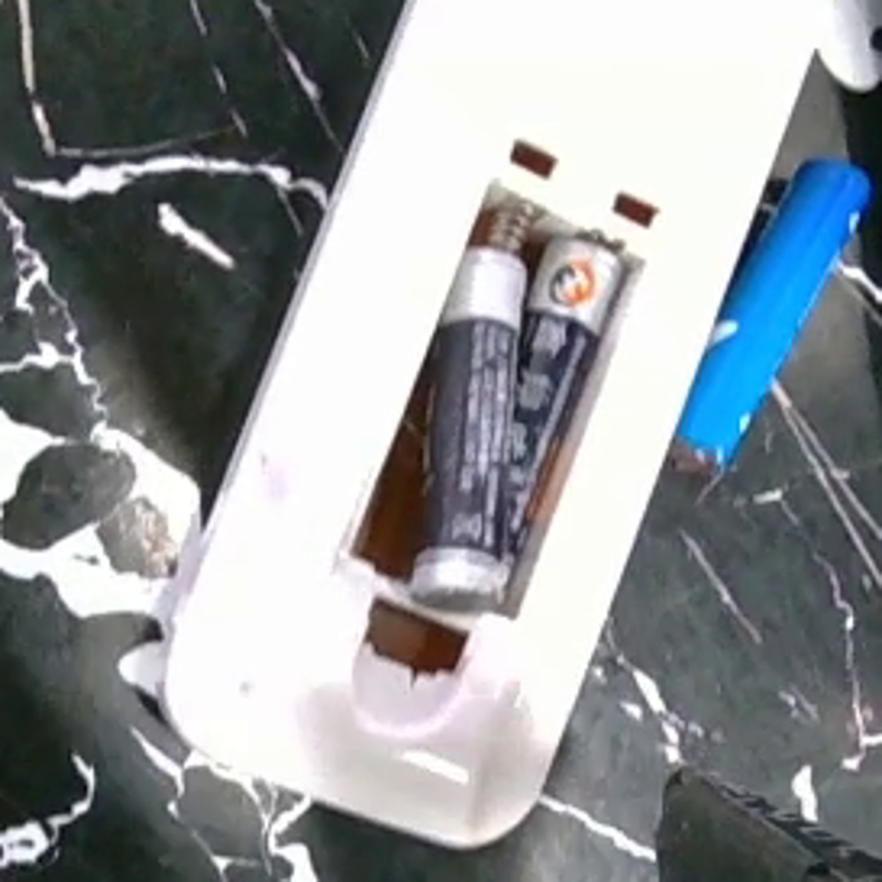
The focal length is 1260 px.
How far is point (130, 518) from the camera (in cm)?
15.6
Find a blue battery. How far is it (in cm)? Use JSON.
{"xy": [786, 269], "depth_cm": 16.3}
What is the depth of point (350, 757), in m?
0.15
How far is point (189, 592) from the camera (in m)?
0.14
